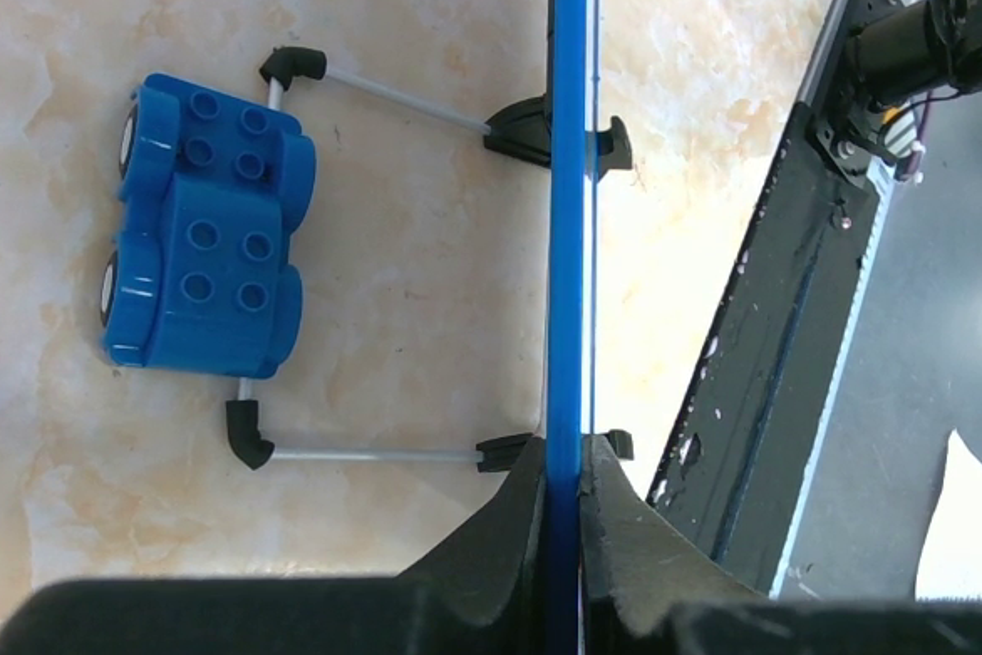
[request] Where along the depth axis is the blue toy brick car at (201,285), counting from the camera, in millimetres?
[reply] 218 mm.
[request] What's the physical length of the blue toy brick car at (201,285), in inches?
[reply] 3.6 in.
